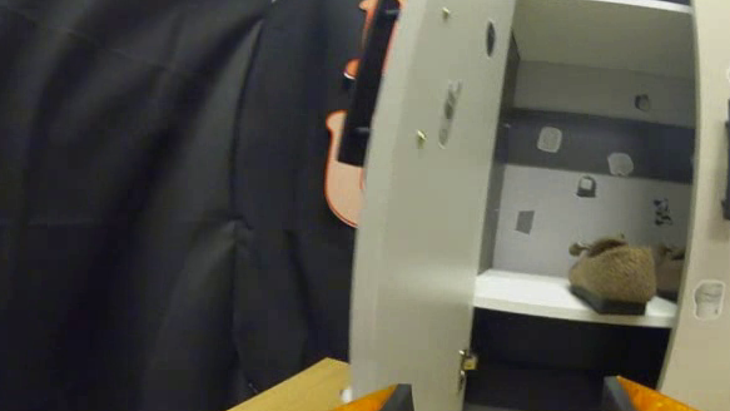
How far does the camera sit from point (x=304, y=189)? 107.7 cm
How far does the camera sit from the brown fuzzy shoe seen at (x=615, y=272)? 35.9 cm
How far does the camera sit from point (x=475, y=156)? 36.4 cm
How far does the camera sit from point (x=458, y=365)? 41.2 cm
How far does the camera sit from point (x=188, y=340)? 90.4 cm
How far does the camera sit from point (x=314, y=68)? 107.2 cm
